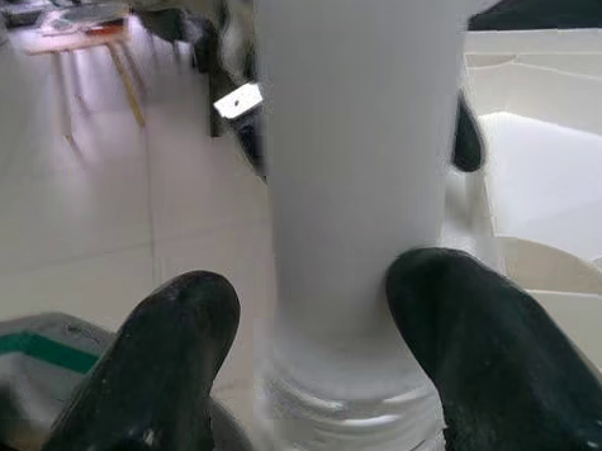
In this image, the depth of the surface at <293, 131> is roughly 9 centimeters.
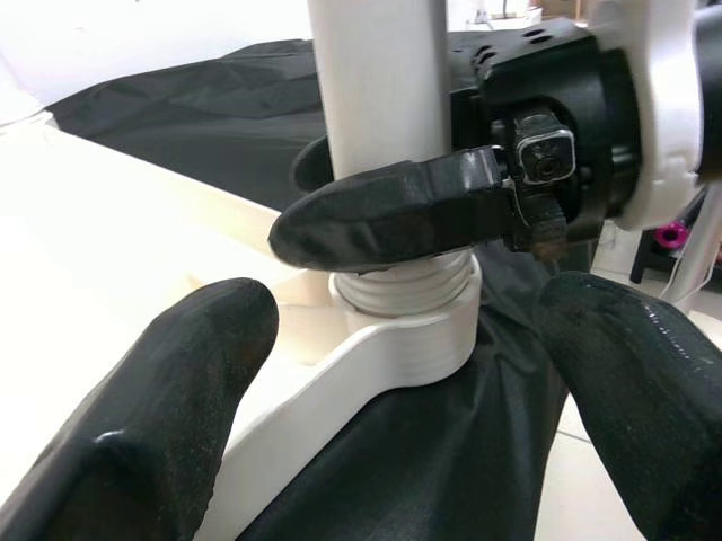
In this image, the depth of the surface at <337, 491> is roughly 14 centimeters.
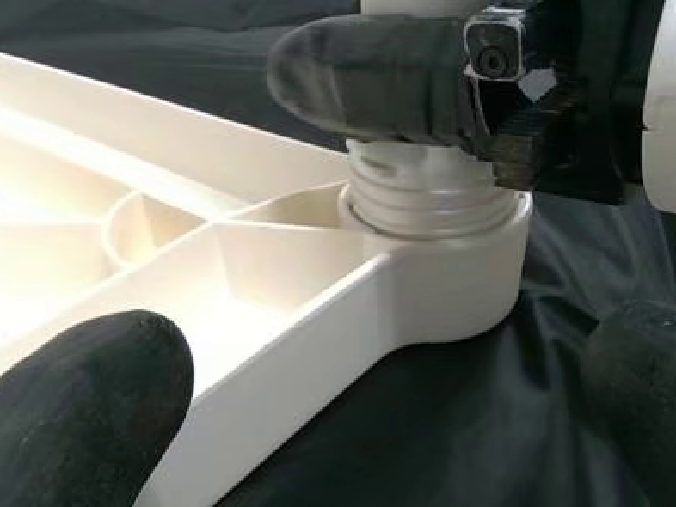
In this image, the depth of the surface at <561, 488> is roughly 17 centimeters.
